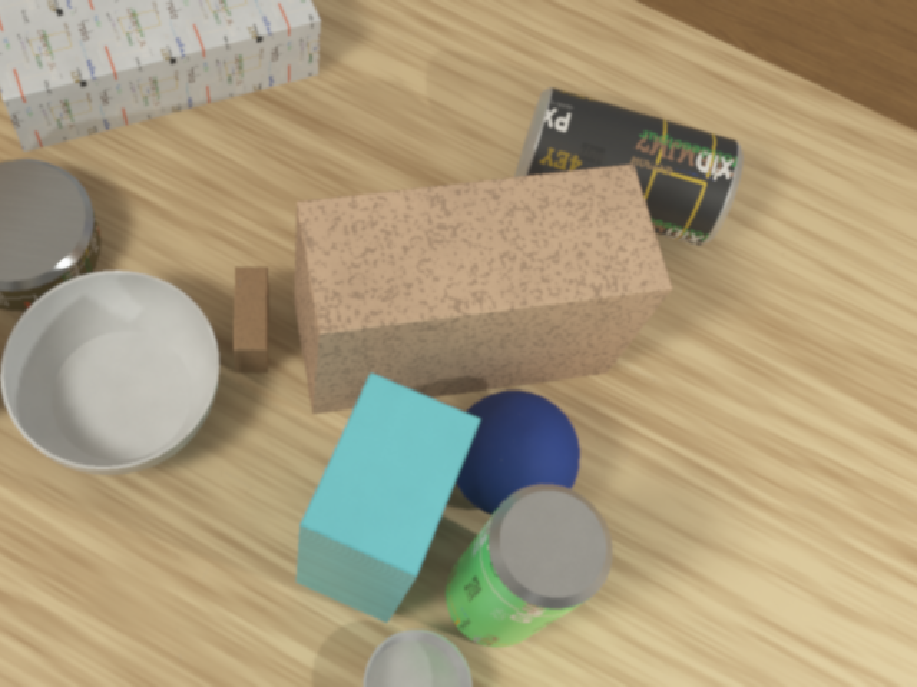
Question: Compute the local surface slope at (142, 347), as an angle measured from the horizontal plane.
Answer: roughly 0°

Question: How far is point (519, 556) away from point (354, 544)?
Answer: roughly 0.07 m

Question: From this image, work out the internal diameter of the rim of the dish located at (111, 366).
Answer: roughly 0.11 m

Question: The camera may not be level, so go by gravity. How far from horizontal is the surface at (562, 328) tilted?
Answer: roughly 90°

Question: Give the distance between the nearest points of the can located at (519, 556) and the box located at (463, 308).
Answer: roughly 0.09 m

